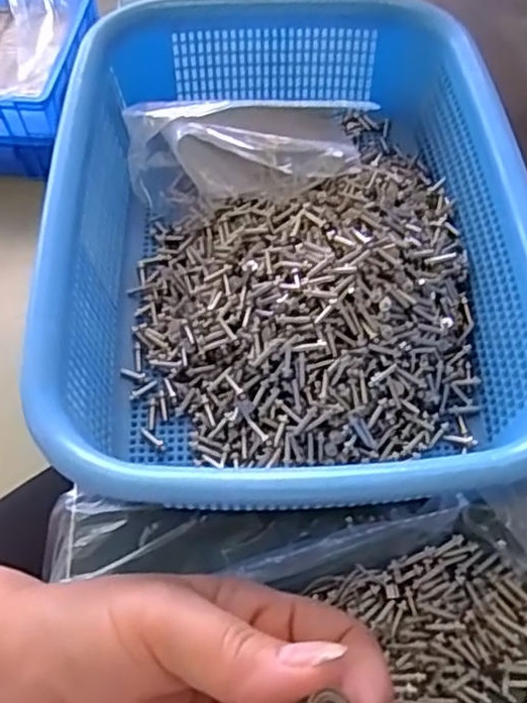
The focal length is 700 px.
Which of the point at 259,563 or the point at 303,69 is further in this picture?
the point at 303,69

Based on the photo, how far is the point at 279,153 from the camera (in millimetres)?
334

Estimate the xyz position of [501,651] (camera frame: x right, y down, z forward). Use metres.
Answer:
(0.090, 0.113, 0.267)

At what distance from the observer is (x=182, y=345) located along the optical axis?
0.328 metres

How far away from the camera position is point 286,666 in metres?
0.199

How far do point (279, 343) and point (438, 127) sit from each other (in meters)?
0.172

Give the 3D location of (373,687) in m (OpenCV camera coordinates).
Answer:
(0.033, 0.099, 0.211)

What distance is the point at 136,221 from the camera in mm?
379

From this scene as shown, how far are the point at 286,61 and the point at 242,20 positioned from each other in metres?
0.036

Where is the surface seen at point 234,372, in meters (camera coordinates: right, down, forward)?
(-0.013, 0.009, 0.315)

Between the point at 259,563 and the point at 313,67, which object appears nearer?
the point at 259,563

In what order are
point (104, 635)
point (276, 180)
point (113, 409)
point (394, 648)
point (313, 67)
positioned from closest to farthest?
point (104, 635), point (394, 648), point (113, 409), point (276, 180), point (313, 67)

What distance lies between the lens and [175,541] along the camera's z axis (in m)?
0.291

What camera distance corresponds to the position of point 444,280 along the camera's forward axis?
33.3 centimetres

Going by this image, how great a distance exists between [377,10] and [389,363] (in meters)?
0.208

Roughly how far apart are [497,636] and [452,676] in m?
0.023

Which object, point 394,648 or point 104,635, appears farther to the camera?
point 394,648

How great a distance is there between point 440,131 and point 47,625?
1.022 feet

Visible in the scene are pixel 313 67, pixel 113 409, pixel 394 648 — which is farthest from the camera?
pixel 313 67

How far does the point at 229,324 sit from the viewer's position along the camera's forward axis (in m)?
0.318

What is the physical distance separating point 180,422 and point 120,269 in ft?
0.294

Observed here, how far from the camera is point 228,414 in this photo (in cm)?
31.0

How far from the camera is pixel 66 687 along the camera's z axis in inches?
8.72
